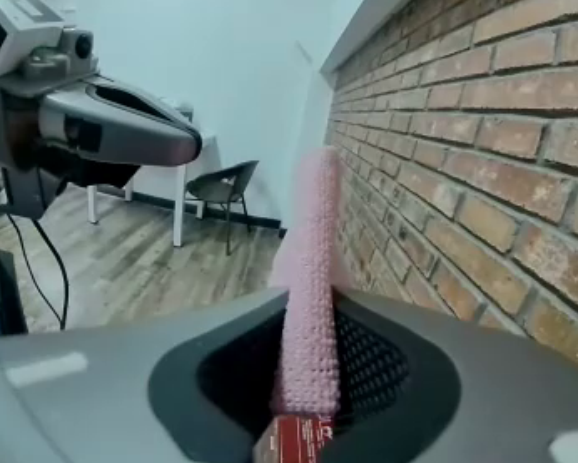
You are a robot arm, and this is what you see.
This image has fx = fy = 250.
cloth (x, y) ... (316, 246)
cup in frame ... N.
